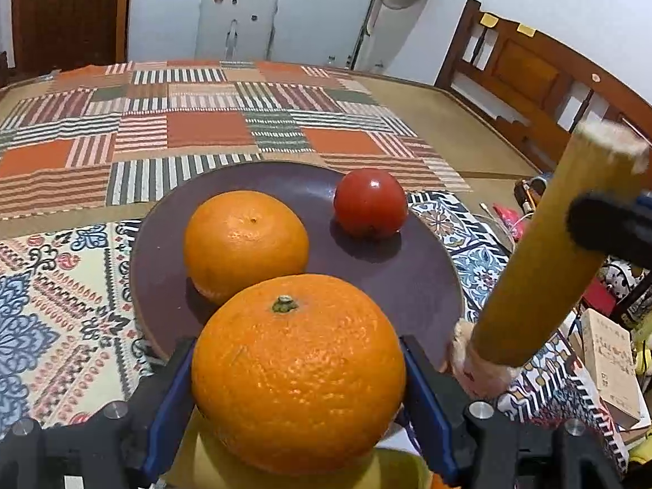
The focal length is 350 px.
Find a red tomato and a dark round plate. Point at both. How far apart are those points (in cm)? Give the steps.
Red tomato: pixel (370, 202), depth ≈ 20.9 cm
Dark round plate: pixel (429, 278), depth ≈ 21.1 cm
Difference across the image ≈ 6.2 cm
Depth difference = 21.1 - 20.9 = 0.2 cm
Straight-line distance = √(difference across the image² + depth difference²) = √(6.2² + 0.2²) = 6.2 cm
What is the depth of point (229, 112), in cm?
76.6
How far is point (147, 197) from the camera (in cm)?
51.0
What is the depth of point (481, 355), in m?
0.138
